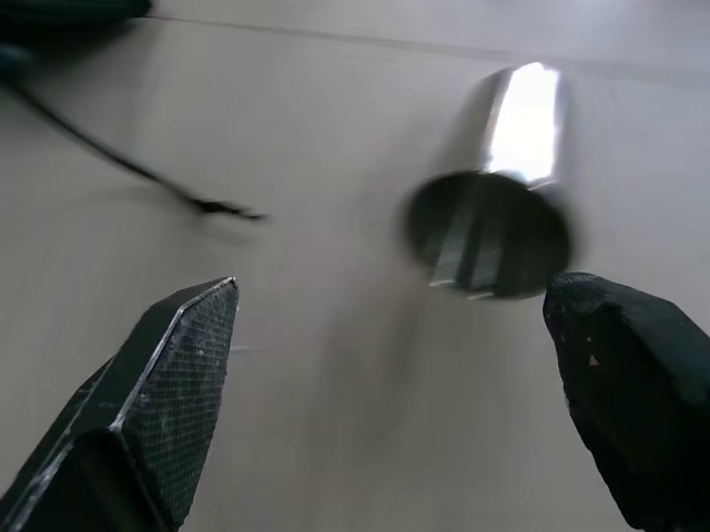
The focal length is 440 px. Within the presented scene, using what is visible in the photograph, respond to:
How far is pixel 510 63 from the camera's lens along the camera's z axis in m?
0.24

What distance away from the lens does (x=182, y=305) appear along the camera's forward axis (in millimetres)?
73

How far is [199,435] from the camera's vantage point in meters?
0.07

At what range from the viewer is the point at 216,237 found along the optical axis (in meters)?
0.18

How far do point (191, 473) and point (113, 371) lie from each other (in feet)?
0.07

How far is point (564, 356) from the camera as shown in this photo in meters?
0.09

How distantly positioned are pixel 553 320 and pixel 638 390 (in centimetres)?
2.8

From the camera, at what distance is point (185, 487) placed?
6.9 cm

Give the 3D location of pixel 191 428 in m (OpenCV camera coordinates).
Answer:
(-0.026, 0.027, 0.071)

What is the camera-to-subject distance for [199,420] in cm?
7.5

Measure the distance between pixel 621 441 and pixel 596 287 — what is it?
26 millimetres

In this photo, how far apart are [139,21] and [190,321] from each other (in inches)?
11.38

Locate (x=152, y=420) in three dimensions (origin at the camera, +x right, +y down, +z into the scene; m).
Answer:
(-0.027, 0.021, 0.060)

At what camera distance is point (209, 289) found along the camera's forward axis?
0.276 feet

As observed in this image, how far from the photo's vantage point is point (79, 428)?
0.05 meters

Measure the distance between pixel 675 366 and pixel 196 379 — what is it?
72mm

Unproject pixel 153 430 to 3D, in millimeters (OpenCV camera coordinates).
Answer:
(-27, 23, 60)
